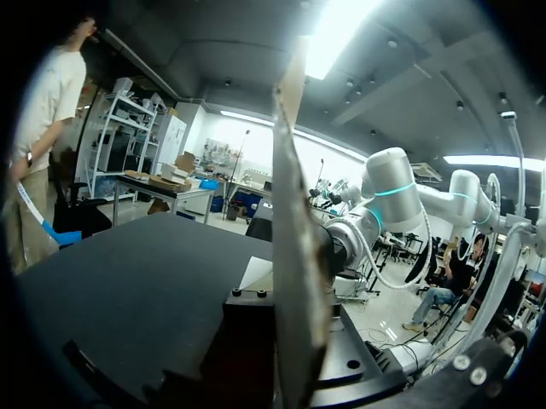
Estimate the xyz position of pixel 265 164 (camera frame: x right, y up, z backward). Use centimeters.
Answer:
(-40.2, 123.4, -461.3)

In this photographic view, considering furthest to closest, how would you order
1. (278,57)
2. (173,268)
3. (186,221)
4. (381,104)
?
(381,104)
(278,57)
(186,221)
(173,268)

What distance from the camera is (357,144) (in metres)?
4.496

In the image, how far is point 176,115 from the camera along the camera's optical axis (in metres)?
2.990

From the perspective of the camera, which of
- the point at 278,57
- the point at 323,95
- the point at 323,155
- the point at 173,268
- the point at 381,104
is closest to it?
the point at 173,268

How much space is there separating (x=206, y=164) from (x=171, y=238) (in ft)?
14.542

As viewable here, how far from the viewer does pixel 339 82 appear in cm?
264.3

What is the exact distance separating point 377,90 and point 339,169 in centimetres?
293.1

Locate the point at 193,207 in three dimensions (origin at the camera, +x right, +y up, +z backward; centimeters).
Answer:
(-173.5, 6.7, -325.7)

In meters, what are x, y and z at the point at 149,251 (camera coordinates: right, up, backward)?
(-0.340, -0.106, -0.366)

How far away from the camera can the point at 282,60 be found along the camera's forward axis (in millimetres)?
2399

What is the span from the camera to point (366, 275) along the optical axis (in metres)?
2.188

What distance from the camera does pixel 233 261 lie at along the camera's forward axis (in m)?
0.497

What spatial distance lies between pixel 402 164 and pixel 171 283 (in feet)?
1.783

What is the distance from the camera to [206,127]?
13.904ft

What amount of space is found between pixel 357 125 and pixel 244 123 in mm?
3096

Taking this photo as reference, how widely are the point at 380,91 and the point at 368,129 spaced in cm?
232.2

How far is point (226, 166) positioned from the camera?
447.4 cm

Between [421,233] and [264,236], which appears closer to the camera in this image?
[264,236]

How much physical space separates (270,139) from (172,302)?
478.1cm

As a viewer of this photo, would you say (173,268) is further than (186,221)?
No

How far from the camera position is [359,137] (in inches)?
175.22

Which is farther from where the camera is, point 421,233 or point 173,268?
point 421,233
